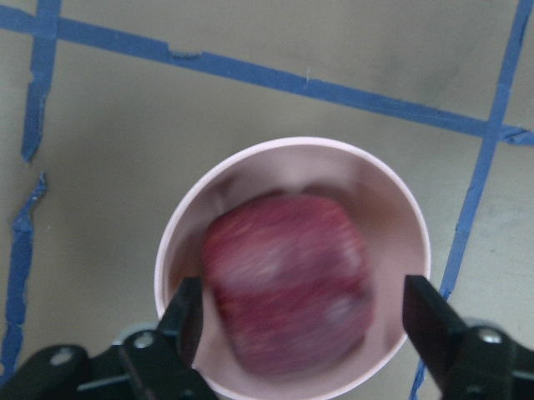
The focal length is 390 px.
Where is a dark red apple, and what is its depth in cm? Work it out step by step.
Pixel: (288, 271)
Edges: (262, 198), (324, 364)
Size in the image = √((324 - 262)² + (364 - 198)²) = 177 px
Actual size ≈ 7.8 cm
Distance = focal length × actual size / size in the image = 390 × 7.8 / 177 = 17.2 cm
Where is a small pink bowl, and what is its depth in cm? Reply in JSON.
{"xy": [318, 166], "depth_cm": 18.3}
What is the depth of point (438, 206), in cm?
23.4
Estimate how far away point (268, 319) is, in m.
0.158
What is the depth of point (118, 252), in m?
0.204
